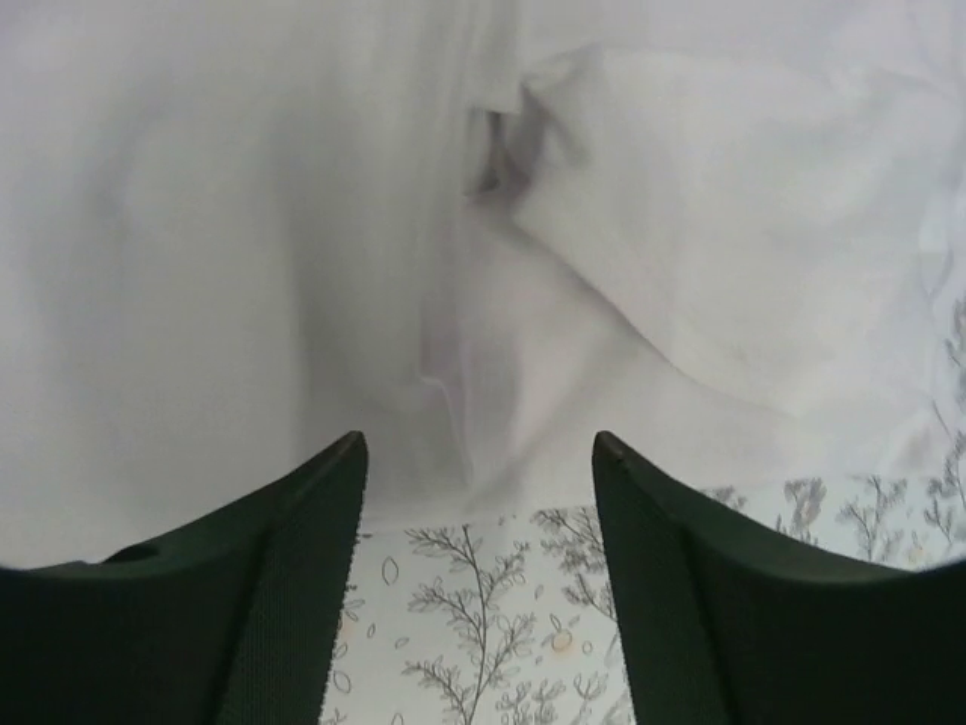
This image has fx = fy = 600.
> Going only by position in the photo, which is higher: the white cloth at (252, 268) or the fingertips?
the white cloth at (252, 268)
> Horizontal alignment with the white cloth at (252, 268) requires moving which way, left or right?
left
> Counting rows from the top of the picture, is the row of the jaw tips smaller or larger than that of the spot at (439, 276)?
larger
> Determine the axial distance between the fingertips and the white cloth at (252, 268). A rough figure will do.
2 inches
